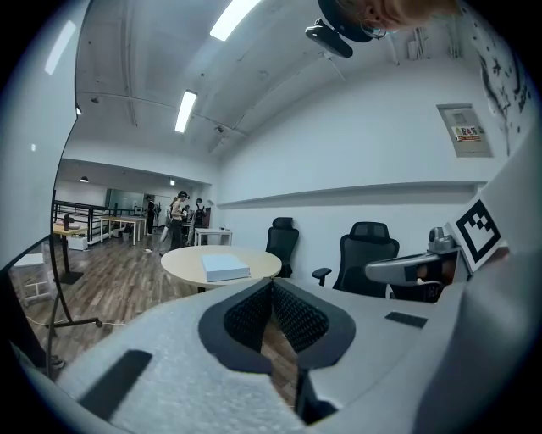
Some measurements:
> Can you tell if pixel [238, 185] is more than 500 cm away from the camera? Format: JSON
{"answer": false}
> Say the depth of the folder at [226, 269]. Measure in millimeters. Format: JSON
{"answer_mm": 650}
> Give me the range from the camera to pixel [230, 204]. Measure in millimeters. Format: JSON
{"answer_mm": 3209}
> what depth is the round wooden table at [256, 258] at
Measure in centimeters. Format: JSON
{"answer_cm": 110.2}
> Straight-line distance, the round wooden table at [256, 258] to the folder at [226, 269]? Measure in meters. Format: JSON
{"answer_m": 0.477}
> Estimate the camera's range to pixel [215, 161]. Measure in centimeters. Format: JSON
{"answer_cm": 382.4}
